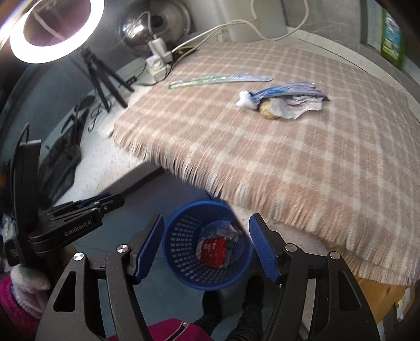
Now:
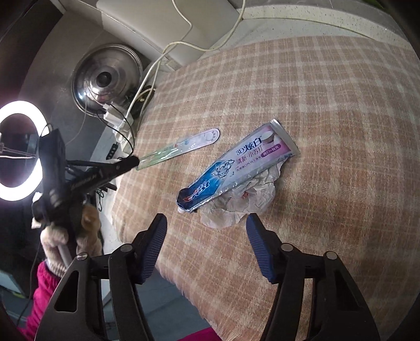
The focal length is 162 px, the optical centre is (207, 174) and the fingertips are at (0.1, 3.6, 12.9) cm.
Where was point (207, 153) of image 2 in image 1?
[261, 84]
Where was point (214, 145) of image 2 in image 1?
[267, 82]
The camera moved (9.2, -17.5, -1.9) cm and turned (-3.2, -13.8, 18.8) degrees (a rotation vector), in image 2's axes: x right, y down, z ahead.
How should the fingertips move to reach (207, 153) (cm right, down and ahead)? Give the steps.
Match in image 1: (261, 84)
Lens distortion: too large to triangulate
Estimated depth ≈ 23.1 cm
Right of the camera = (x - centre x) * depth / focal length = (207 - 207) * 23.1 / 162 = 0.0 cm
Down from the camera = (y - centre y) * depth / focal length = (153 - 174) * 23.1 / 162 = -3.0 cm
From the fingertips = (right, down, depth) - fingertips = (0.0, -3.0, 23.1) - (0.1, 3.6, 12.9) = (-0.1, -6.6, 10.2) cm
Between the fingers? no
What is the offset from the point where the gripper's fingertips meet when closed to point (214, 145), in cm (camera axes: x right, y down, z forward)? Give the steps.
Match in image 1: (267, 82)
Lens distortion: too large to triangulate
Estimated depth ≈ 22.9 cm
Right of the camera = (x - centre x) * depth / focal length = (214 - 207) * 22.9 / 162 = 1.0 cm
Down from the camera = (y - centre y) * depth / focal length = (145 - 174) * 22.9 / 162 = -4.1 cm
From the fingertips = (right, down, depth) - fingertips = (1.0, -4.1, 22.9) - (0.1, 3.6, 12.9) = (0.9, -7.7, 10.0) cm
Between the fingers? no
